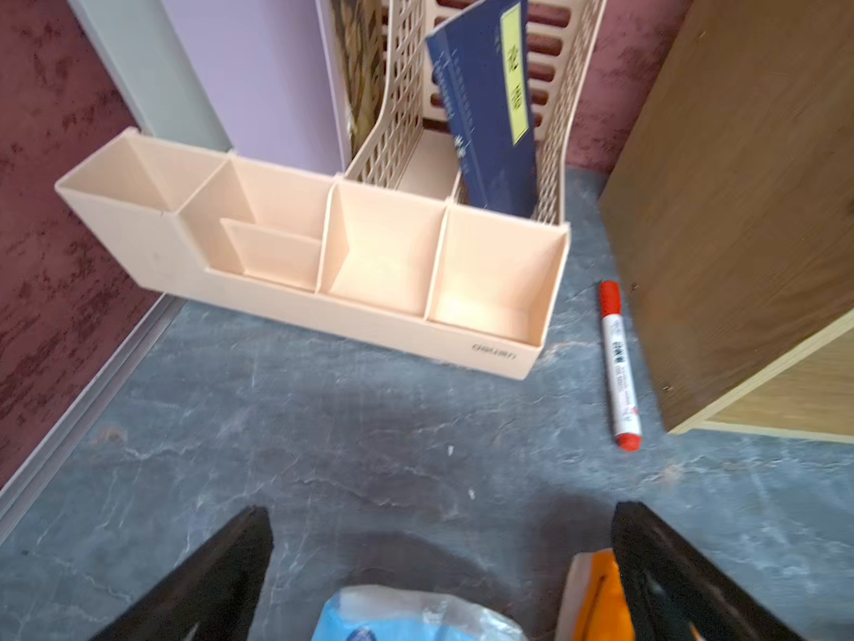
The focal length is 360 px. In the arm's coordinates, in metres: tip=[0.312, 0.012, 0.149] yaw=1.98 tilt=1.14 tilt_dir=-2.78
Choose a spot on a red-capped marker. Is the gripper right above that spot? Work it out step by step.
Red-capped marker: at (618, 370)
Going straight down, the gripper lands at: (419, 575)
Gap right in the image ≈ 0.149 m
Gap up in the image ≈ 0.123 m
Image right, in the arm's axes = (cos(yaw), sin(yaw)) = (cos(1.98), sin(1.98)) = (-0.398, 0.917)
Image up, in the arm's axes = (-sin(yaw), cos(yaw)) = (-0.917, -0.398)
Move = gap right × image right + gap up × image up = 0.149 × (-0.398, 0.917) + 0.123 × (-0.917, -0.398) = (-0.172, 0.088) m
New position = tip + move = (0.312, 0.012) + (-0.172, 0.088) = (0.140, 0.100) m
Length of the move = √((-0.172)² + 0.088²) = 0.193 m
Lined up (within 0.02 m)? 0.193 ≥ 0.02, so no
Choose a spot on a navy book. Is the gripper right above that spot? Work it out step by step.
Navy book: at (480, 43)
Going straight down, the gripper lands at: (419, 575)
Gap right in the image ≈ 0.026 m
Gap up in the image ≈ 0.280 m
Image right, in the arm's axes = (cos(yaw), sin(yaw)) = (cos(1.98), sin(1.98)) = (-0.398, 0.917)
Image up, in the arm's axes = (-sin(yaw), cos(yaw)) = (-0.917, -0.398)
Move = gap right × image right + gap up × image up = 0.026 × (-0.398, 0.917) + 0.280 × (-0.917, -0.398) = (-0.267, -0.088) m
New position = tip + move = (0.312, 0.012) + (-0.267, -0.088) = (0.045, -0.076) m
Length of the move = √((-0.267)² + (-0.088)²) = 0.281 m
Lined up (within 0.02 m)? 0.281 ≥ 0.02, so no
